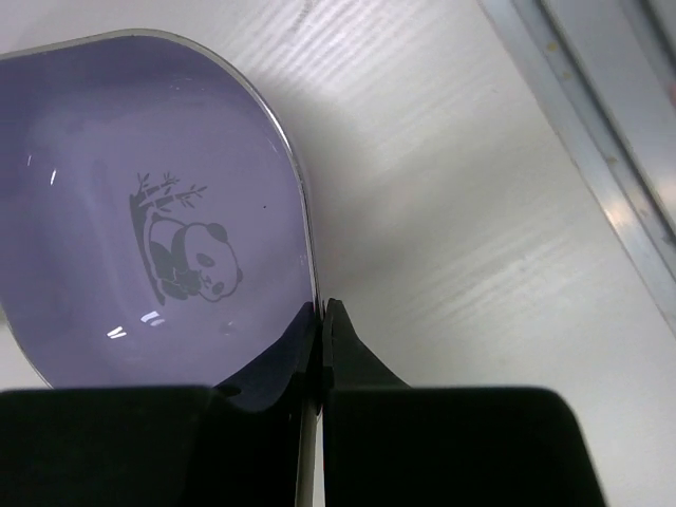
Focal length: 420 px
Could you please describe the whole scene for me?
A black gripper at the bottom of the view is at the rim of a glossy purple dish decorated with a gray panda and a leafy branch. The dish is over a pale, light-colored surface. Metallic rails or strips run diagonally across the upper right corner.
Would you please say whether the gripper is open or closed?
Closed on the rim
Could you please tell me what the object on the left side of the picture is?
It is a shallow purple dish with a gray panda design on it.
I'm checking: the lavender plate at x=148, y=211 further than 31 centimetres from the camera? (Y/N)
N
